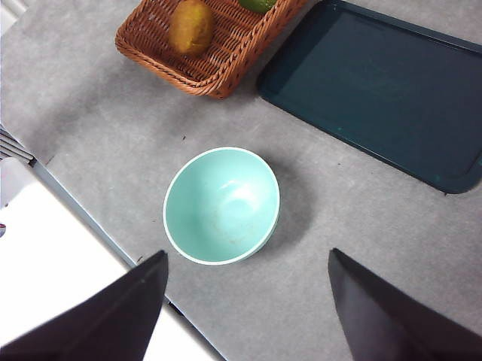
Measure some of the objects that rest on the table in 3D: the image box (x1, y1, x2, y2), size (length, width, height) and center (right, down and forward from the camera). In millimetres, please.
mint green bowl: [163, 147, 280, 265]; [117, 106, 58]; [-15, 29, 353] mm

